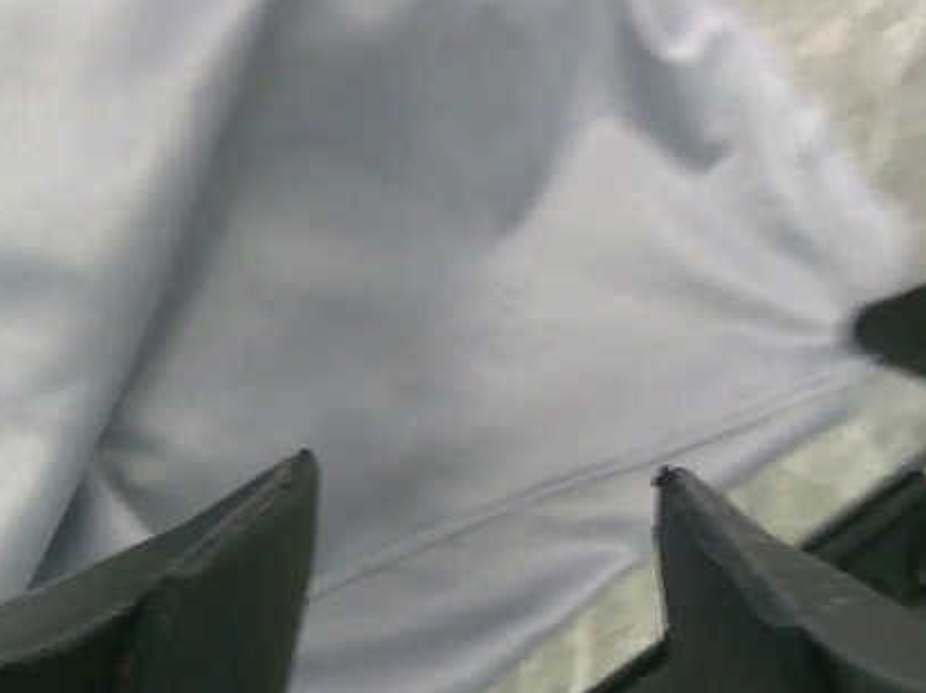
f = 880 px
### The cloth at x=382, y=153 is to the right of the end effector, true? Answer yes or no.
no

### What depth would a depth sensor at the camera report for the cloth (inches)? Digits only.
10.2

